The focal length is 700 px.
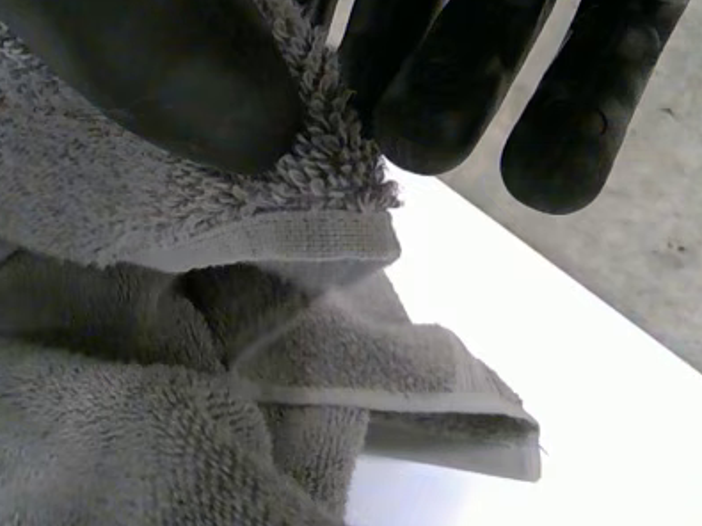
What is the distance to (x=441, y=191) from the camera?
67.9 cm

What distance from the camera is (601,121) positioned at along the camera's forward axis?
112 mm

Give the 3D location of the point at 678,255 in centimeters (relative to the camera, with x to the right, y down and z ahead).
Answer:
(27.8, -0.7, 60.0)

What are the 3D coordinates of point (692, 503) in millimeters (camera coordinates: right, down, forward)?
(220, 155, 465)

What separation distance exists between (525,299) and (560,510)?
200 mm

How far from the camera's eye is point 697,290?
1.958 feet

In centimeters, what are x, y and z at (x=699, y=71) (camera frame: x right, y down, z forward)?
(28.3, -15.6, 56.3)

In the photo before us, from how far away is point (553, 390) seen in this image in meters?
0.498

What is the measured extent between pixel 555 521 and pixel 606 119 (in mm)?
348

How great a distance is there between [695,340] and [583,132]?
0.563 m

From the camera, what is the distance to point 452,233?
0.620 m

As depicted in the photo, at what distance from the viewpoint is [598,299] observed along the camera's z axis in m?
0.631

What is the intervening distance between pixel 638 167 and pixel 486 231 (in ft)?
0.466

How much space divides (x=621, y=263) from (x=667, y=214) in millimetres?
59

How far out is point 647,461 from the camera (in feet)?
1.576

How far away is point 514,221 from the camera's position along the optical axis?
2.207ft

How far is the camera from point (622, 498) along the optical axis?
443 mm
